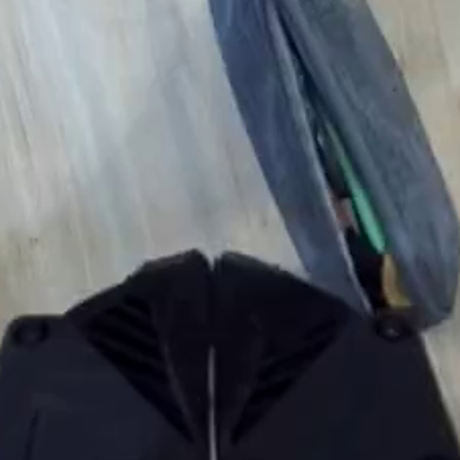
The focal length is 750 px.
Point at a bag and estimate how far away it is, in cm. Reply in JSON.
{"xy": [330, 88], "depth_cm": 33.7}
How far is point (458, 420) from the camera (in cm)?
41.5
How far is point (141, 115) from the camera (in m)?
0.440
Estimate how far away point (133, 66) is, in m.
0.441
